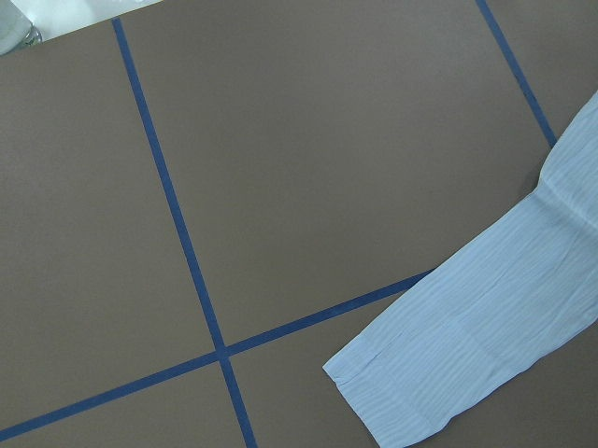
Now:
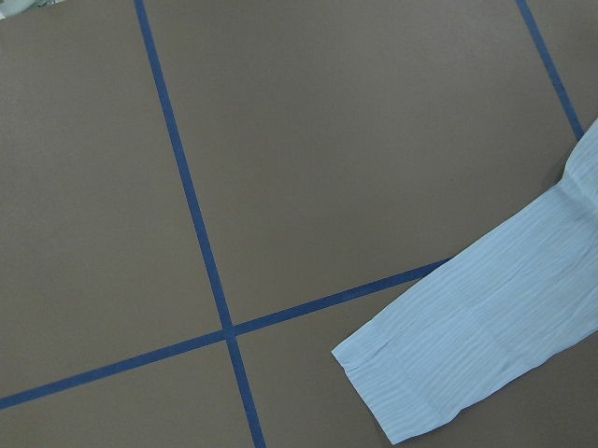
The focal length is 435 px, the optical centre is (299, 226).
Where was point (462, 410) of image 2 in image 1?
[452, 418]
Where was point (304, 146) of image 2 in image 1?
[286, 167]
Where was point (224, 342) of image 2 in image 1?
[218, 363]
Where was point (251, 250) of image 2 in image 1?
[240, 271]
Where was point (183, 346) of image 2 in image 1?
[178, 369]
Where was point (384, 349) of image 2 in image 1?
[374, 362]
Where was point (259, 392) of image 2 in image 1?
[254, 410]
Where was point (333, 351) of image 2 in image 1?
[324, 366]
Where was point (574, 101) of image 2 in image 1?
[545, 110]
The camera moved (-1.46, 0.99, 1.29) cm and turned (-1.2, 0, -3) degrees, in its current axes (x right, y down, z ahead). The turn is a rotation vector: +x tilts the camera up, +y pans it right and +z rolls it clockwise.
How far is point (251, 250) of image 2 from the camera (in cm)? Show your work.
Match in image 1: (240, 271)
Lens distortion: small
Without the rotation = (240, 271) rotated by (1.2, 0, 3) degrees = (238, 259)
Shift in x = 238 − 251 = -13 px
Pixels from centre = 238 − 299 = -61 px
Depth = (focal length × move right − pixels from centre × move ahead) / shift = (435 × (-1.46) − (-61) × 1.29) / (-13) = (-635.1 − (-78.69)) / (-13) = -556.41 / (-13) = 42.8 cm
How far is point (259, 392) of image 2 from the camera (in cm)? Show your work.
Match in image 1: (254, 410)
Lens distortion: small
Without the rotation = (254, 410) rotated by (1.2, 0, 3) degrees = (245, 397)
Shift in x = 245 − 259 = -14 px
Pixels from centre = 245 − 299 = -54 px
Depth = (focal length × move right − pixels from centre × move ahead) / shift = (435 × (-1.46) − (-54) × 1.29) / (-14) = (-635.1 − (-69.66)) / (-14) = -565.44 / (-14) = 40.4 cm
